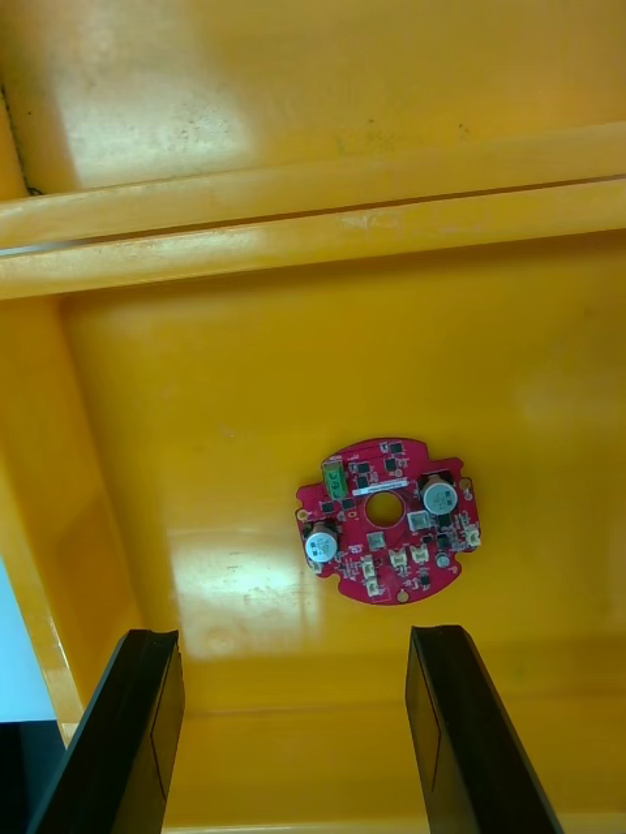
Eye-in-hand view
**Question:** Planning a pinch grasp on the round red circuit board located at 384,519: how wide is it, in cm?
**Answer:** 8.9 centimetres or so.

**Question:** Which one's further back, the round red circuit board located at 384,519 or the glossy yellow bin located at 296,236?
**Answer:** The round red circuit board is the more distant one.

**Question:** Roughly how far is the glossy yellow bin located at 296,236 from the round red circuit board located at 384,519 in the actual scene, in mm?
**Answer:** roughly 158 millimetres

